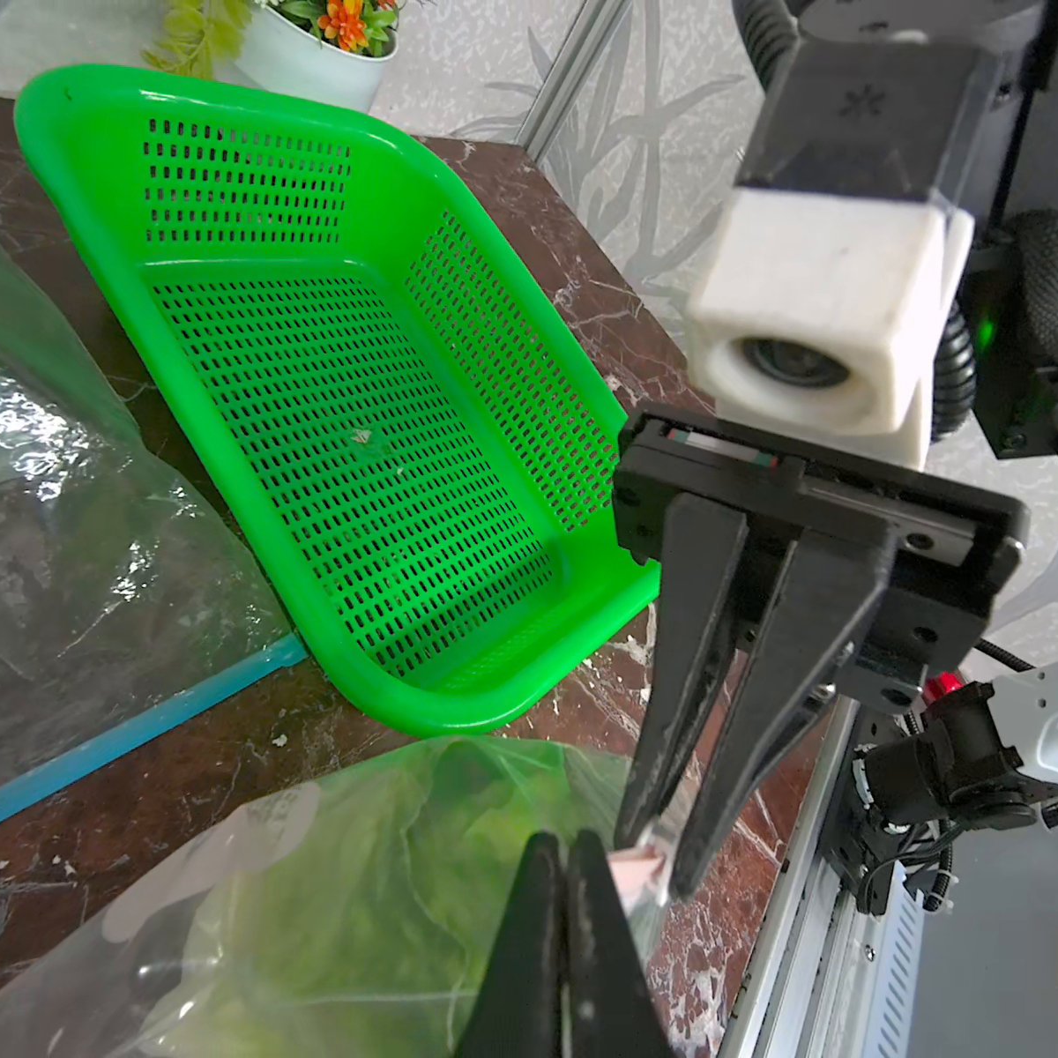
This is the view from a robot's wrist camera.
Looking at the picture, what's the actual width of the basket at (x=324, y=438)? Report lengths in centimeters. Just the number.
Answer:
37.6
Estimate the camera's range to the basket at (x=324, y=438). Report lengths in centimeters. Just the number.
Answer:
38.6
